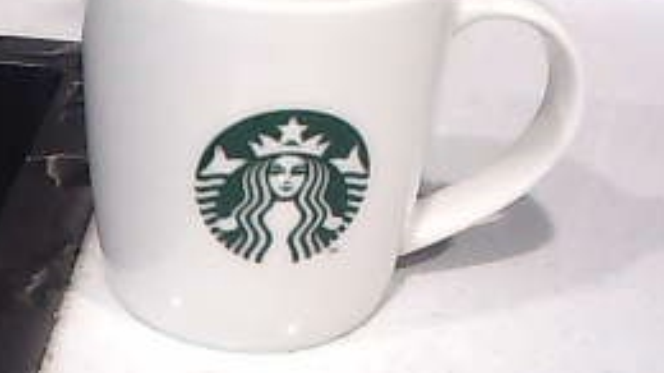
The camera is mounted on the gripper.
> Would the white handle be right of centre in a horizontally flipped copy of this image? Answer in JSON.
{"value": "no"}
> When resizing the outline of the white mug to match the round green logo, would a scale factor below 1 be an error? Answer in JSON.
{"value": "no"}
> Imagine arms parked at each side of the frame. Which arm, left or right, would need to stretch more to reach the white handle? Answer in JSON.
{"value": "left"}
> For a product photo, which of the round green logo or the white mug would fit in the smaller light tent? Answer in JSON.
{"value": "the round green logo"}
